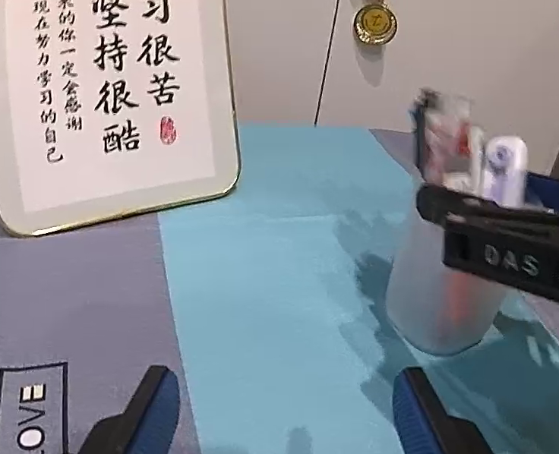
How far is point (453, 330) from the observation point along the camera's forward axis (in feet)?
0.827

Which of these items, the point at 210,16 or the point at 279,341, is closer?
the point at 279,341

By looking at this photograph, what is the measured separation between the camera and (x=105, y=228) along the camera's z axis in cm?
31.9

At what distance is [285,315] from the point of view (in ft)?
0.905

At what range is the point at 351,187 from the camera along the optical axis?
1.377 feet

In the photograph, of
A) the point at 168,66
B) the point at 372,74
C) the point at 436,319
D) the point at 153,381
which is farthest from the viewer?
the point at 372,74

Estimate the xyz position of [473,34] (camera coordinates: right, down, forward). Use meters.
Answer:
(0.317, -0.324, 0.678)

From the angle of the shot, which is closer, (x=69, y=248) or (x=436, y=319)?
(x=436, y=319)

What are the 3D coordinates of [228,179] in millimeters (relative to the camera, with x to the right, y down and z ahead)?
(-41, -38, 373)

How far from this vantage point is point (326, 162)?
455mm

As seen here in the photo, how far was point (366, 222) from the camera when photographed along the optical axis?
0.374 meters

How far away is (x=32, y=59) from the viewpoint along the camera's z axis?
0.915 ft

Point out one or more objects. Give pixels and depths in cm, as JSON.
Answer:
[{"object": "medal", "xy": [375, 22], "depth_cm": 62.9}, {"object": "mat", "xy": [260, 295], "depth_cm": 28.7}, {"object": "cup", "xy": [442, 295], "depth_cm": 24.4}, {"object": "framed calligraphy board", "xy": [108, 67], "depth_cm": 30.9}]

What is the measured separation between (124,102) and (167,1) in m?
0.086

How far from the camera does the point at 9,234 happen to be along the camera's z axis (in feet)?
0.966

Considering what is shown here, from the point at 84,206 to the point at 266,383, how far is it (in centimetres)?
18.4

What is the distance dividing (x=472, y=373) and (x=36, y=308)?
0.867 ft

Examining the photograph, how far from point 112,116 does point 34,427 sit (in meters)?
0.219
